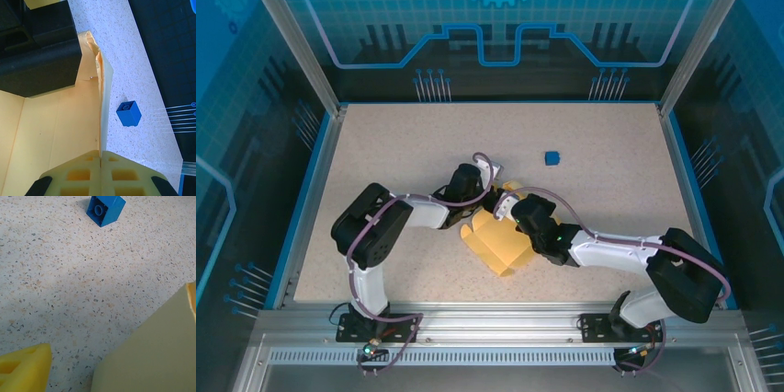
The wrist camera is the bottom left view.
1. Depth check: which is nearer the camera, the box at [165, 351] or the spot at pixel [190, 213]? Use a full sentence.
Measured from the camera, the closer of the box at [165, 351] and the spot at pixel [190, 213] is the box at [165, 351].
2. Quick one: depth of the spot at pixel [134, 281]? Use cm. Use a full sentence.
The range from the camera to the spot at pixel [134, 281] is 19.8 centimeters.
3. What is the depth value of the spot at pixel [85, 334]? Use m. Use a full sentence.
The spot at pixel [85, 334] is at a depth of 0.146 meters.
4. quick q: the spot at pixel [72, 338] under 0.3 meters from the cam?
yes
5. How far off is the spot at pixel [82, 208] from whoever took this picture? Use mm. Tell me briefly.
The spot at pixel [82, 208] sits 234 millimeters from the camera.
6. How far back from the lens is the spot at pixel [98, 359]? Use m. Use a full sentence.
The spot at pixel [98, 359] appears at a camera distance of 0.139 meters.
